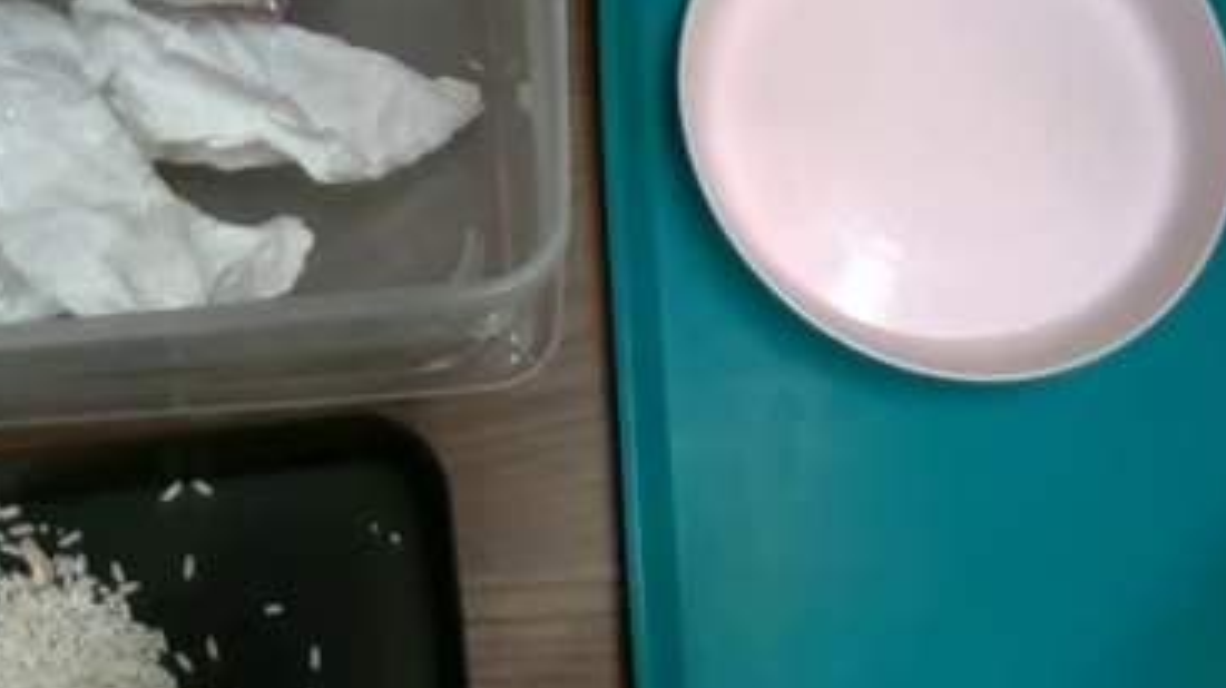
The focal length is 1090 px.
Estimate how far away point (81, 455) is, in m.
0.315
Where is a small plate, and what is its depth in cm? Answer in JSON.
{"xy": [963, 111], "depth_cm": 36.8}
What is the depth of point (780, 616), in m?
0.334
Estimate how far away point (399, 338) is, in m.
0.296
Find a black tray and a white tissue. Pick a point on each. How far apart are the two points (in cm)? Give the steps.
Black tray: at (319, 532), depth ≈ 32.4 cm
White tissue: at (242, 91), depth ≈ 29.8 cm
Gap in the image plane ≈ 12.6 cm
Depth gap = 32.4 − 29.8 = 2.6 cm
Distance = √(gap in the image plane² + depth gap²) = √(12.6² + 2.6²) = 12.9 cm
